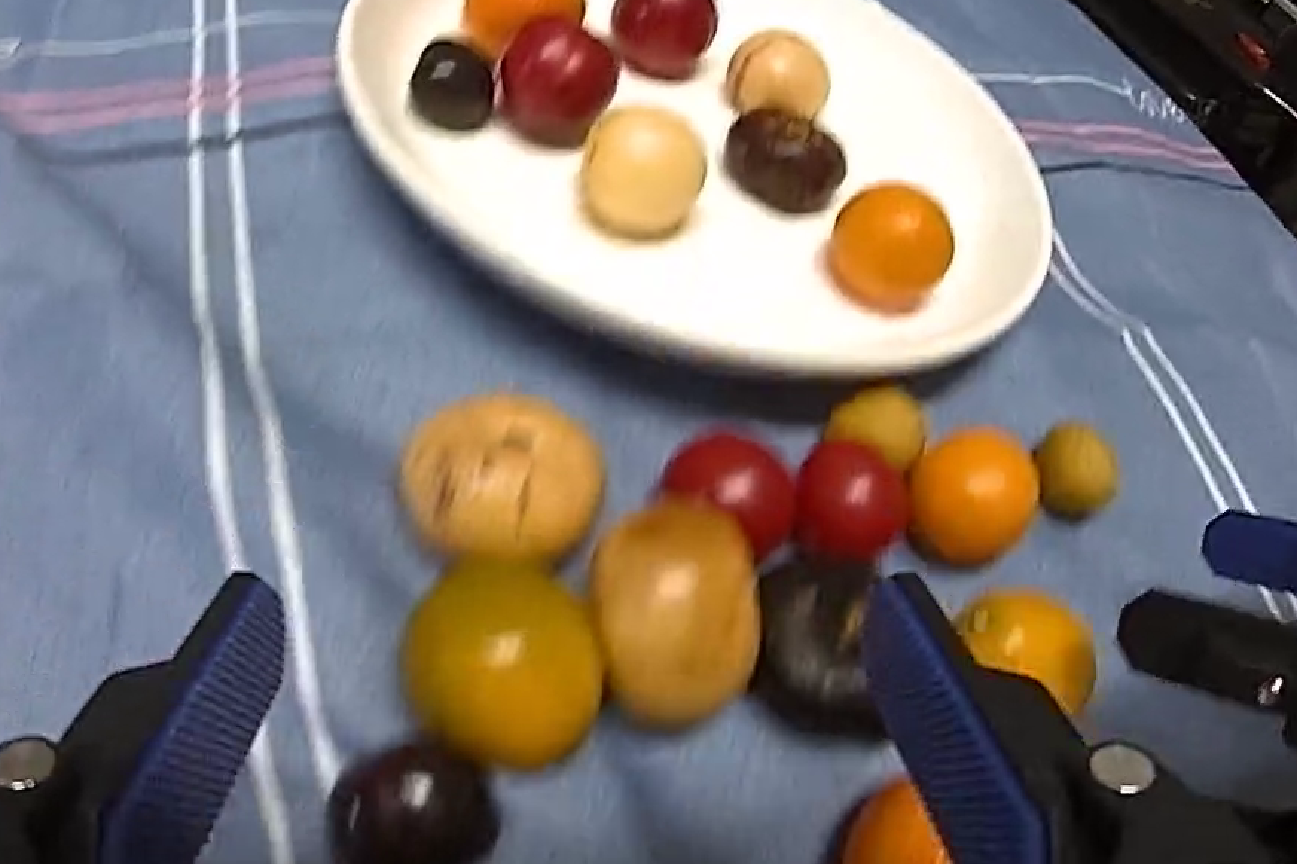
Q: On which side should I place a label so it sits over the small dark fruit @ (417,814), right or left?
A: left
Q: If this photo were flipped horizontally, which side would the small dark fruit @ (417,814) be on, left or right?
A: right
